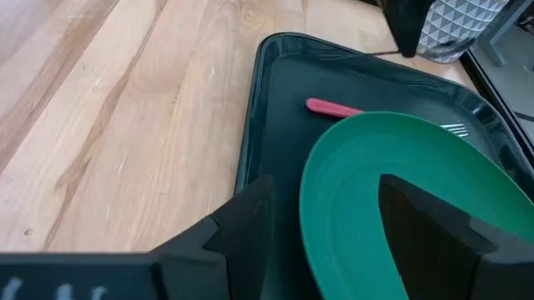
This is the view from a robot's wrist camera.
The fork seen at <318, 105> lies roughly twenty-five centimetres from the fingertips.
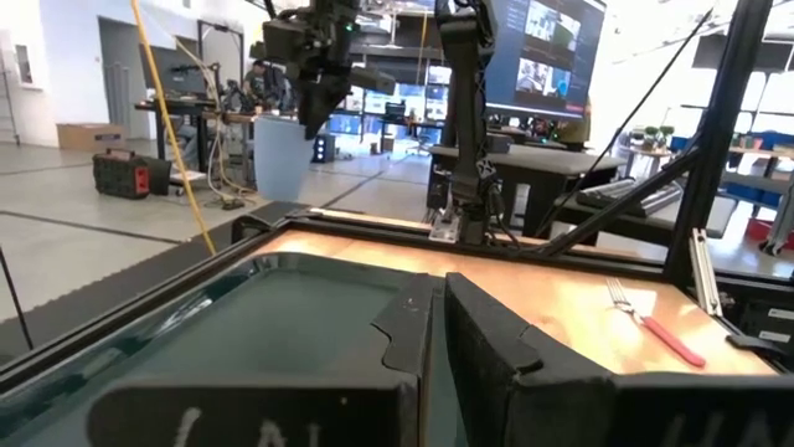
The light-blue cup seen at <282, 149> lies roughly forty-three centimetres from the fingertips.
